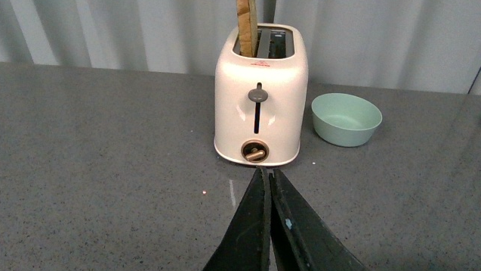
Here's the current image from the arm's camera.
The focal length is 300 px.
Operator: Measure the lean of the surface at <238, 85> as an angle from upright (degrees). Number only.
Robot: 11
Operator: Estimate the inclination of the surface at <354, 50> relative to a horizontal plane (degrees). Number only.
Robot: 83
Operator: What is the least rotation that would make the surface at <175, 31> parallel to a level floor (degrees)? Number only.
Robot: 83
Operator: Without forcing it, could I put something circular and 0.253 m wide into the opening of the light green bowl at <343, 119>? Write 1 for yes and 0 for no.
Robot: 0
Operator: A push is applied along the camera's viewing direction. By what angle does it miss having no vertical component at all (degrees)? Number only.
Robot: 35
